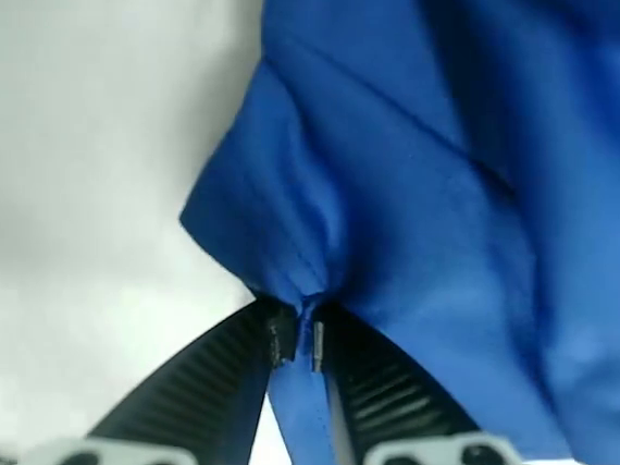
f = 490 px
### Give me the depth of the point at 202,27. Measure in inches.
about 4 inches

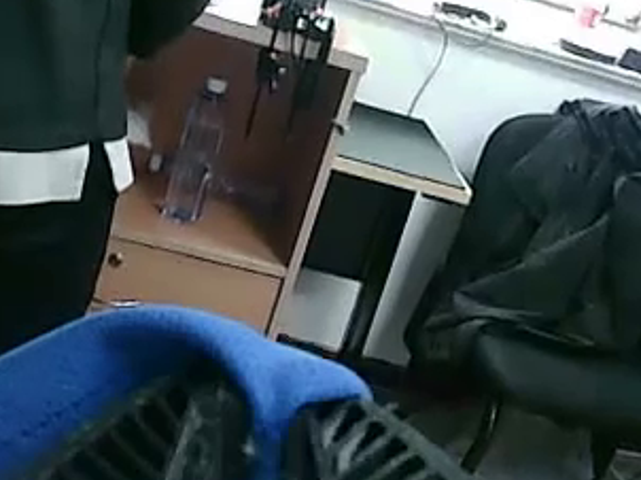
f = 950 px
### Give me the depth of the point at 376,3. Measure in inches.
about 92 inches

